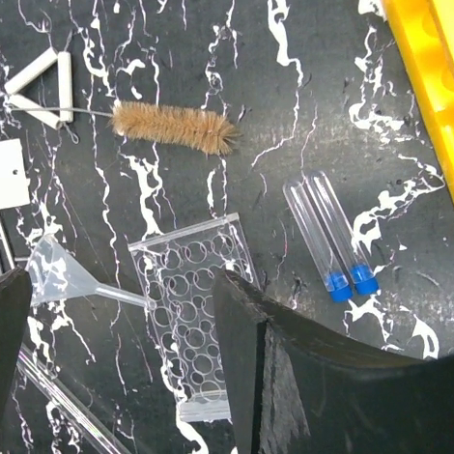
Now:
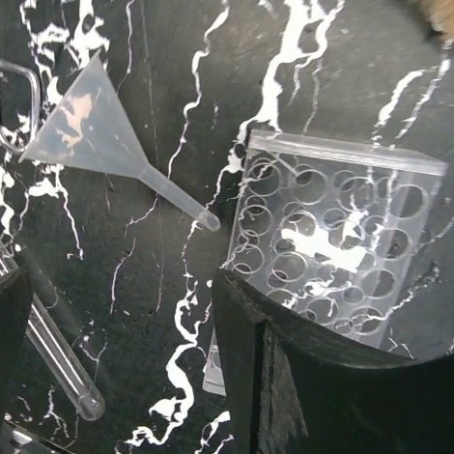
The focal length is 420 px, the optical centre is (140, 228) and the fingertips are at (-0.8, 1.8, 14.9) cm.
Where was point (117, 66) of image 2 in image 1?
[70, 236]
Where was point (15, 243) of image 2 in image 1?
[56, 366]
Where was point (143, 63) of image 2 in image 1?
[81, 229]
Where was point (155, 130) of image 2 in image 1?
[101, 262]
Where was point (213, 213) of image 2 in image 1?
[152, 298]
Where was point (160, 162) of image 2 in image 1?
[112, 279]
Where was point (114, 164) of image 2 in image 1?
[85, 290]
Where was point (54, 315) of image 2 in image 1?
[94, 411]
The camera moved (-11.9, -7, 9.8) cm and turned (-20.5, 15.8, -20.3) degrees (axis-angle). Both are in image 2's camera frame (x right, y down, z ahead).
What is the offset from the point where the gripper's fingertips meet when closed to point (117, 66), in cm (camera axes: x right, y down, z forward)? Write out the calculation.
In image 1: (70, 236)
Lens distortion: small
Without the rotation = (70, 236) rotated by (20.5, -15.8, 20.3) degrees = (-36, 22)
Parallax in x = -36 - 117 = -153 px
Pixels from centre = -36 - 140 = -176 px
Depth = (focal length · move right - pixels from centre · move ahead) / parallax = (420 · (-11.9) - (-176) · 9.8) / (-153) = (-4998 - (-1724.8)) / (-153) = -3273.2 / (-153) = 21.4 cm
Right of the camera = (x - centre x) · depth / focal length = (117 - 140) · 21.4 / 420 = -1.2 cm
Down from the camera = (y - centre y) · depth / focal length = (66 - 228) · 21.4 / 420 = -8.3 cm
Offset = (right, down, depth) - fingertips = (-1.2, -8.3, 21.4) - (-0.8, 1.8, 14.9) = (-0.4, -10.1, 6.5) cm
Between the fingers? no
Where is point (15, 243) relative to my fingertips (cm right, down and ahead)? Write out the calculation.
In image 1: (56, 366)
Lens distortion: small
Without the rotation = (56, 366) rotated by (20.5, -15.8, 20.3) degrees = (-88, 158)
Parallax in x = -88 - 15 = -103 px
Pixels from centre = -88 - 140 = -228 px
Depth = (focal length · move right - pixels from centre · move ahead) / parallax = (420 · (-11.9) - (-228) · 9.8) / (-103) = (-4998 - (-2234.4)) / (-103) = -2763.6 / (-103) = 26.8 cm
Right of the camera = (x - centre x) · depth / focal length = (15 - 140) · 26.8 / 420 = -8.0 cm
Down from the camera = (y - centre y) · depth / focal length = (243 - 228) · 26.8 / 420 = 1.0 cm
Offset = (right, down, depth) - fingertips = (-8.0, 1.0, 26.8) - (-0.8, 1.8, 14.9) = (-7.2, -0.8, 11.9) cm
Between the fingers? no
